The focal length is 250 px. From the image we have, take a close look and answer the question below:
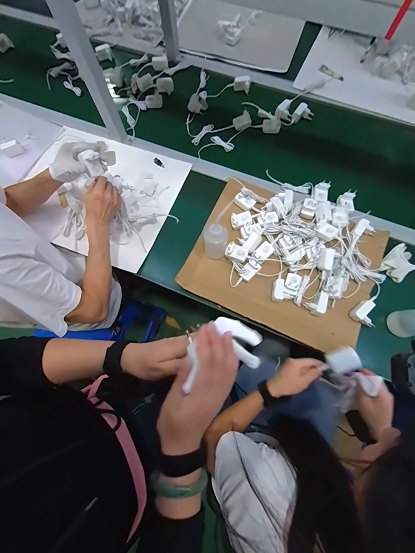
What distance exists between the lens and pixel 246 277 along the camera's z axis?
690 mm

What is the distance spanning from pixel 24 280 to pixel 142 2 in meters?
1.217

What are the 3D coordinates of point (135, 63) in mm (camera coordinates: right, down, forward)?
(-282, -832, 971)

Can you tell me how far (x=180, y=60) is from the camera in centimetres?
98.0

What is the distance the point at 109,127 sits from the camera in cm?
86.9

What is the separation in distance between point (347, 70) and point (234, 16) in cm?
49.6

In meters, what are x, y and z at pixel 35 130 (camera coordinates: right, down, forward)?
(-0.605, -0.514, 0.878)

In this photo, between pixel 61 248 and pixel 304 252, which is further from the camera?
pixel 61 248

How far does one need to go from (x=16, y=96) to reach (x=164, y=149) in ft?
2.317

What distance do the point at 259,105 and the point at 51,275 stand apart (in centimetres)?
88.4

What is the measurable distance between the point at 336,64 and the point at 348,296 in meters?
0.905

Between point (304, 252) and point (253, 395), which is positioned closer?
point (253, 395)

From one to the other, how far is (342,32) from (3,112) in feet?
4.344

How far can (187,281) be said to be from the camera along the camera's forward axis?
695 mm

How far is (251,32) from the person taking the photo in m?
0.989

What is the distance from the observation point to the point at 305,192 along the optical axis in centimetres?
78.5

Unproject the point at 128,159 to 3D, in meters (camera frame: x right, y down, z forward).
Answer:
(-0.265, -0.392, 0.837)

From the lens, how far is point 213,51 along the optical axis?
3.349 ft

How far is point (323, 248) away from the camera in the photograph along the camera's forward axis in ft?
2.219

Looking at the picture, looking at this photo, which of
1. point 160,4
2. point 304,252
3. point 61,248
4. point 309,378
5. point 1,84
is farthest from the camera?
point 1,84

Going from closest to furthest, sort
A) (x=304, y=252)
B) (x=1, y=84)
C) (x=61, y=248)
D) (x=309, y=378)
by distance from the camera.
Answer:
(x=309, y=378)
(x=304, y=252)
(x=61, y=248)
(x=1, y=84)

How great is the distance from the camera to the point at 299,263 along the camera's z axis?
694mm

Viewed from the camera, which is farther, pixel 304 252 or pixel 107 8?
pixel 107 8
